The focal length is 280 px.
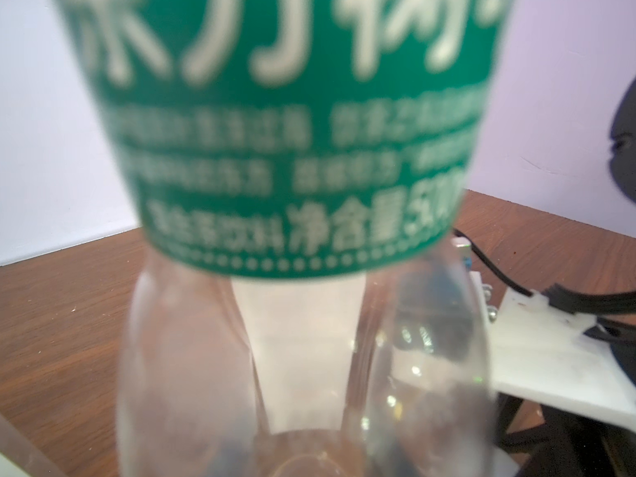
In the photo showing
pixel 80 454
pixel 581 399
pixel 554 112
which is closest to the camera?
pixel 581 399

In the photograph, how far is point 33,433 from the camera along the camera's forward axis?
17.8 cm

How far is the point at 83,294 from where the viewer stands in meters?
0.301

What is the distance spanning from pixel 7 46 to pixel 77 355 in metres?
0.379

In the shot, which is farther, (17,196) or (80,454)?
(17,196)

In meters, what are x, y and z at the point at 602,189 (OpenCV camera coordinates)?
(0.465, -0.074, 0.490)

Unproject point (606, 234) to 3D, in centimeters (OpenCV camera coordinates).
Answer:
(46.0, -0.6, 47.3)

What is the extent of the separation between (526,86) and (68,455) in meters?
0.752

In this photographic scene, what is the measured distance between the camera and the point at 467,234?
1.478 feet

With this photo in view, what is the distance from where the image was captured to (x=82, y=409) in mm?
194

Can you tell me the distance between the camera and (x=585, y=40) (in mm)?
467

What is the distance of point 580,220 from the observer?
517 mm

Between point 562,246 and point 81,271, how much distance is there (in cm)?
67.3

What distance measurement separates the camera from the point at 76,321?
267mm

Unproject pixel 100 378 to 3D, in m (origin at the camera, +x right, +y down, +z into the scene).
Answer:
(-0.184, 0.110, 0.217)

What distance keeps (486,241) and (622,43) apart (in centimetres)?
32.3

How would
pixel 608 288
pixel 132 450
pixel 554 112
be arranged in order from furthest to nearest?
pixel 554 112 → pixel 608 288 → pixel 132 450

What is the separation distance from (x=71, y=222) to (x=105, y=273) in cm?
17.5

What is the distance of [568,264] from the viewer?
1.288ft

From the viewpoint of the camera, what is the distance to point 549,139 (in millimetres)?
522

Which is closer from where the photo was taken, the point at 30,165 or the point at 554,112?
the point at 30,165

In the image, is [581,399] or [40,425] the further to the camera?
[40,425]

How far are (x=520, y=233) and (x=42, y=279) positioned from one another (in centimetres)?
67.7
